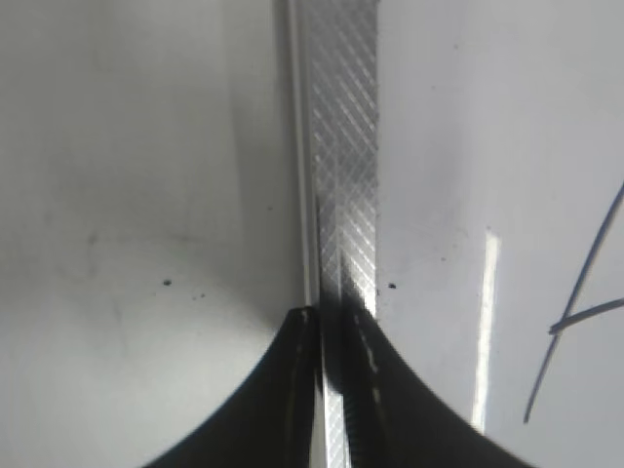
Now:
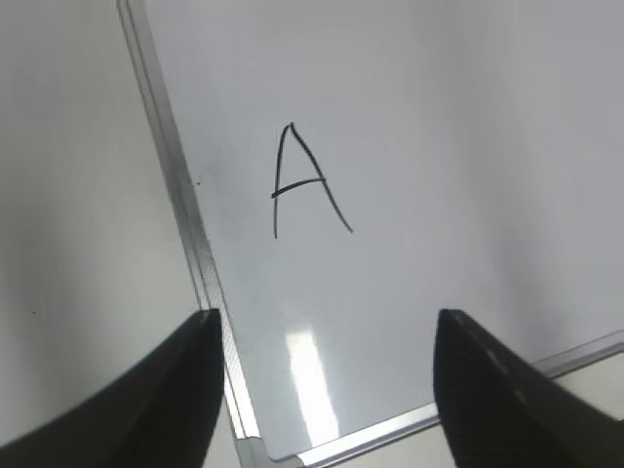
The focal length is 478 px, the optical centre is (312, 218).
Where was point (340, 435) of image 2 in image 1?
out of view
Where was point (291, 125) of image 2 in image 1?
out of view
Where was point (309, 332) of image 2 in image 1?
out of view
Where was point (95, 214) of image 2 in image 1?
[73, 336]
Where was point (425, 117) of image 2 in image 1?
out of view
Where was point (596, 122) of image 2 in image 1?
out of view
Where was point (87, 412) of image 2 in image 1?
on the gripper
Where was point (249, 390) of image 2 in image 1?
out of view
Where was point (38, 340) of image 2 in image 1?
out of view
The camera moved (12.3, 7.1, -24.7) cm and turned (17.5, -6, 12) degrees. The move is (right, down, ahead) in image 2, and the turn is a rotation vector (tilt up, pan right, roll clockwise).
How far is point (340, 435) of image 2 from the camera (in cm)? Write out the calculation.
Same point in image 1: out of view, so can't triangulate
Depth by eye ≈ 37.0 cm
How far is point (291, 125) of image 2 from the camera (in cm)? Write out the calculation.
Same point in image 1: out of view, so can't triangulate
Depth by eye ≈ 37.2 cm
